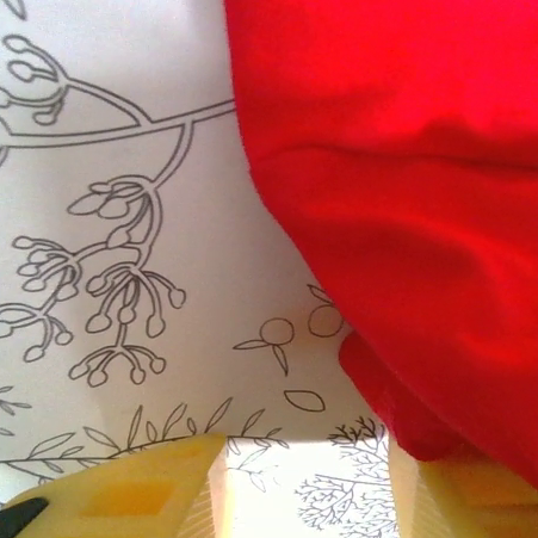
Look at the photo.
Using the red cloth near 464,149 as the anchor, say whether the wallpaper near 119,305 is right or left of it in the image.
Answer:
Left.
Direction in the image for moving the red cloth near 464,149 to the wallpaper near 119,305? Answer up or down.
Answer:
Down.
